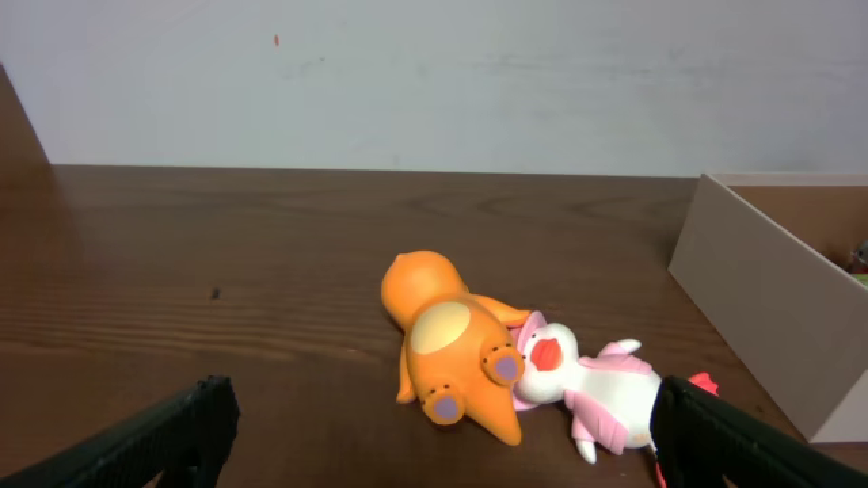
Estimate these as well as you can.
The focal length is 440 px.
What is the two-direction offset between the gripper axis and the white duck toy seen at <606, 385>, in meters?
Shift 0.099 m to the right and 0.115 m down.
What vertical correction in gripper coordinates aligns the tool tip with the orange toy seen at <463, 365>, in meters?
For the arm to point straight at the orange toy seen at <463, 365>, its up/down shift in the gripper's own frame is 0.096 m down.
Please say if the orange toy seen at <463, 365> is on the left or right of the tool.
Confirmed: right.
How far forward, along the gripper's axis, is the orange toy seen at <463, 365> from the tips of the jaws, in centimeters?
11.9 cm or so.
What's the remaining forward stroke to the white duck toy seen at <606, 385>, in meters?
I'd say 0.124 m.
